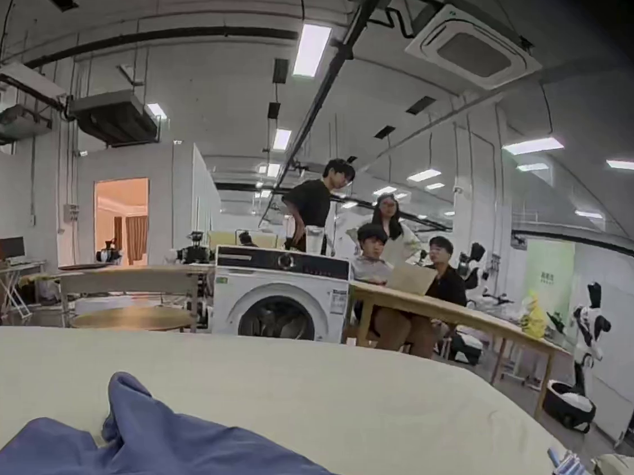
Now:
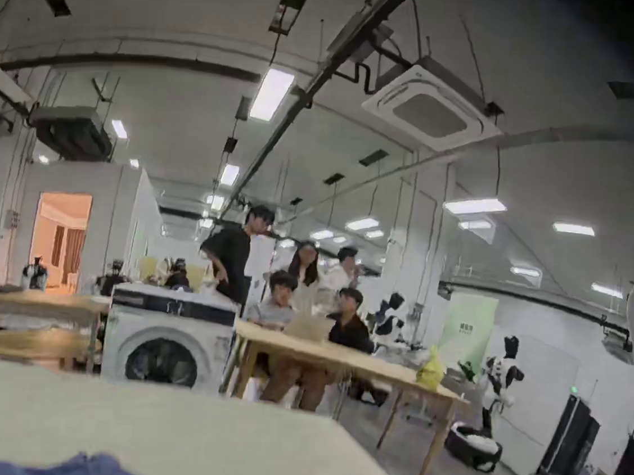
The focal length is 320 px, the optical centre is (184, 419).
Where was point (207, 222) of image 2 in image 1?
[264, 193]
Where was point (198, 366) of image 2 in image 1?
[315, 323]
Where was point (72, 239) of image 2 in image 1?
[133, 227]
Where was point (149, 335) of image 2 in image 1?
[262, 293]
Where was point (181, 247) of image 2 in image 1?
[241, 221]
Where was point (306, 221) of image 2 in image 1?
[365, 179]
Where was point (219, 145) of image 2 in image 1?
[262, 112]
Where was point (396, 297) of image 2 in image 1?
[477, 247]
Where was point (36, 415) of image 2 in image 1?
[186, 373]
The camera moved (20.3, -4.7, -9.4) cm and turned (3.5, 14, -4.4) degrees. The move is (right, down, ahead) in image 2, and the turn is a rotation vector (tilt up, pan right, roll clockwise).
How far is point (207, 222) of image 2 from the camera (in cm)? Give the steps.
Match in image 1: (264, 193)
Lens distortion: too large to triangulate
Depth: about 734.4 cm
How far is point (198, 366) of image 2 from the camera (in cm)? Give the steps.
Match in image 1: (315, 323)
Lens distortion: too large to triangulate
Depth: about 151.8 cm
